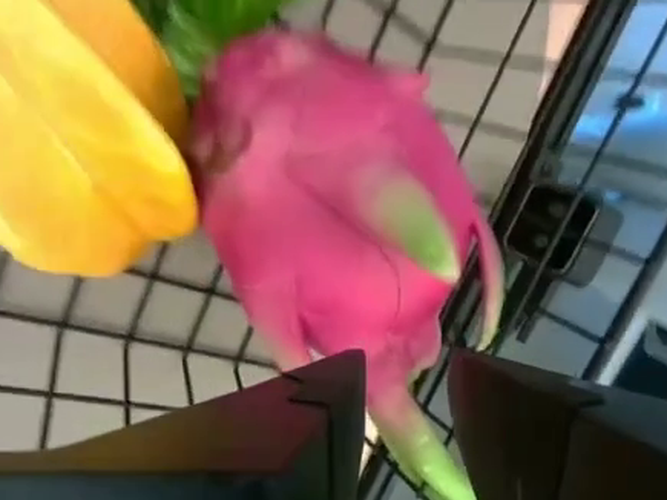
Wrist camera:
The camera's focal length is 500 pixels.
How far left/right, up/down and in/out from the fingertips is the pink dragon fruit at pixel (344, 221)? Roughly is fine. Left by 15 millimetres; up by 22 millimetres; forward by 45 millimetres.
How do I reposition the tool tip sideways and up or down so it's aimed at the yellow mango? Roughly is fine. Left by 93 millimetres; up by 58 millimetres.
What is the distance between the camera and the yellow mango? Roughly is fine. 121 millimetres.
